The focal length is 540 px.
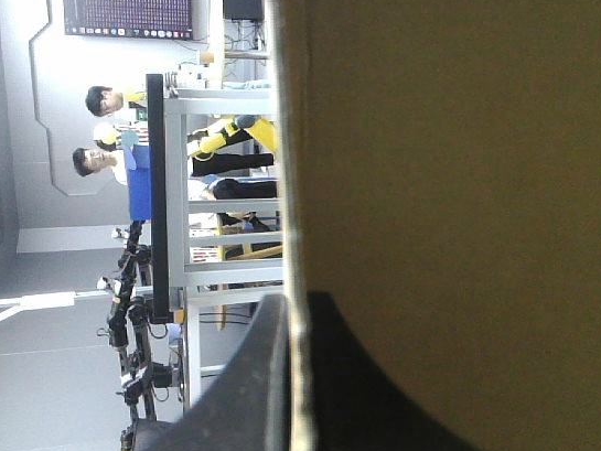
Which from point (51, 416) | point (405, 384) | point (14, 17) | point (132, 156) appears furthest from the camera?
point (14, 17)

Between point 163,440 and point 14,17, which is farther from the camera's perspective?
point 14,17

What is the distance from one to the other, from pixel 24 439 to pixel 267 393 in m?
3.345

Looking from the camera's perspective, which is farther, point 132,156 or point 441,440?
point 132,156

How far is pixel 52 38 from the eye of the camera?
458.7 cm

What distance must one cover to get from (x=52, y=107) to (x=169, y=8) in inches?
53.18

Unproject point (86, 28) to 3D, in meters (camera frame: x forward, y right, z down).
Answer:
(4.635, -1.853, -1.713)

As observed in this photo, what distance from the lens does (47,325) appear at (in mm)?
3782

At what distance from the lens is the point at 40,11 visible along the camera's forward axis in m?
4.496

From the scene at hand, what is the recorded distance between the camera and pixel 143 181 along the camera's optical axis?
1700 mm

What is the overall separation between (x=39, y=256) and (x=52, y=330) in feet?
4.325

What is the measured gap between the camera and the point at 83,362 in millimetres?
3480

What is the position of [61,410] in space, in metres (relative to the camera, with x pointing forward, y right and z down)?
(3.111, -1.325, 1.023)

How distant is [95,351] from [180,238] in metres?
2.698

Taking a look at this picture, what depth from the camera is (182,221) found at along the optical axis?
47.37 inches

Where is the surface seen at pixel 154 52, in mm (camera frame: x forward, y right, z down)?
(4819, -1310, -1561)

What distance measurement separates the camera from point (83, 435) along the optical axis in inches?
116.96

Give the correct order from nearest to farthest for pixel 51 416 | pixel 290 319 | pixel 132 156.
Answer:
1. pixel 290 319
2. pixel 132 156
3. pixel 51 416

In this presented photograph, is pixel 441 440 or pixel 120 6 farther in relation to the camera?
pixel 120 6

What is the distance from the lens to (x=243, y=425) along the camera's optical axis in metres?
0.072

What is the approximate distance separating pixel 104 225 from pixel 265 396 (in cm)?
536.1

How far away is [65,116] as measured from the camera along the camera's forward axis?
15.675ft

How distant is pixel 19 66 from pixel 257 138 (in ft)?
12.129
